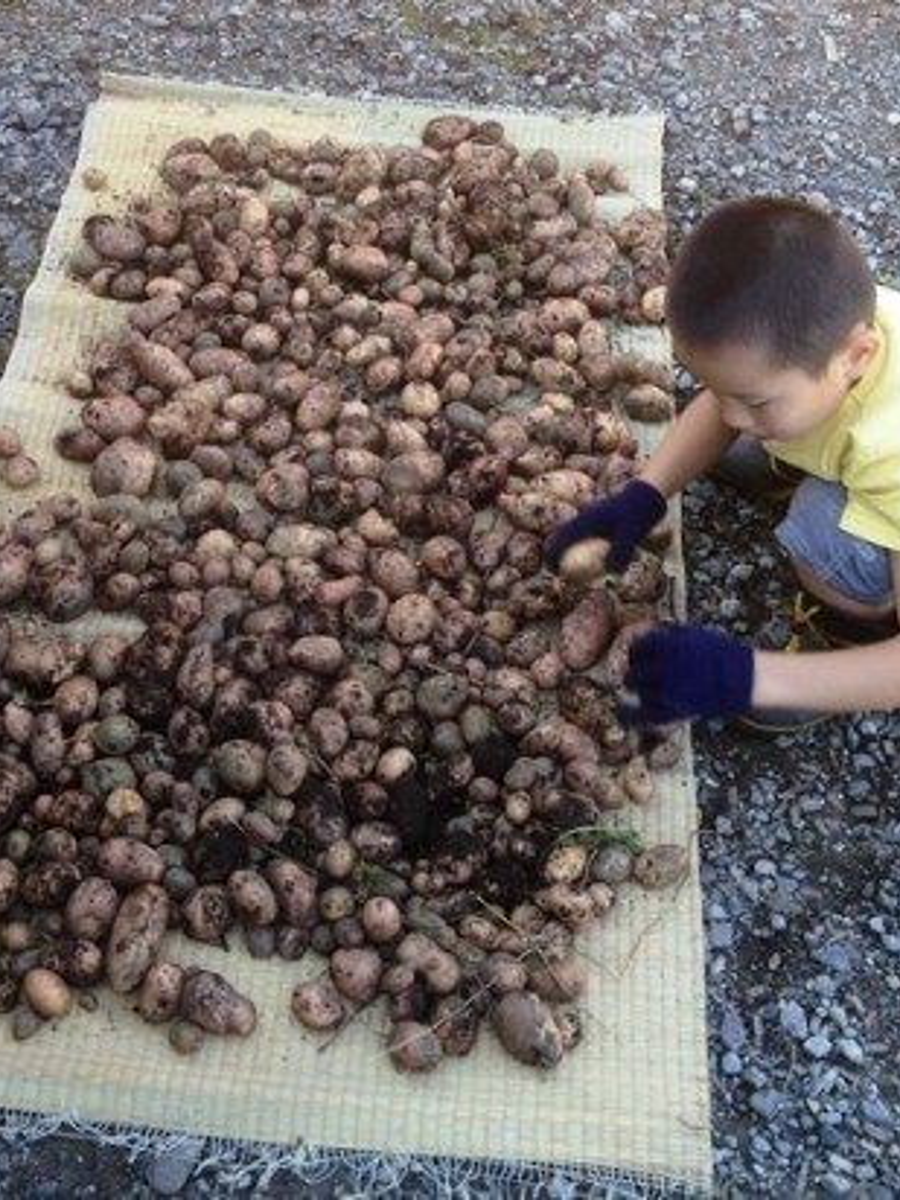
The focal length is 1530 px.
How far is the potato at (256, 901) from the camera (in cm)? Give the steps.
Endpoints: (239, 870), (267, 926)
Physical size ≈ 9.3 cm
Apparent size = √((267 - 239)² + (926 - 870)²) = 63 px
Depth = focal length · physical size / apparent size = 1530 · 9.3 / 63 = 225.9 cm
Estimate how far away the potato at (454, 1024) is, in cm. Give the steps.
Endpoints: (456, 992), (456, 1057)
Physical size ≈ 9.3 cm
Apparent size = 1057 - 992 = 65 px
Depth = focal length · physical size / apparent size = 1530 · 9.3 / 65 = 218.9 cm
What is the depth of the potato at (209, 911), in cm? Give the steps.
Endpoints: (209, 884), (209, 945)
Physical size ≈ 9.1 cm
Apparent size = 945 - 884 = 61 px
Depth = focal length · physical size / apparent size = 1530 · 9.1 / 61 = 228.2 cm
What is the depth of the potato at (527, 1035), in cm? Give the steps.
Endpoints: (507, 994), (551, 1068)
Physical size ≈ 12.4 cm
Apparent size = √((551 - 507)² + (1068 - 994)²) = 86 px
Depth = focal length · physical size / apparent size = 1530 · 12.4 / 86 = 220.6 cm
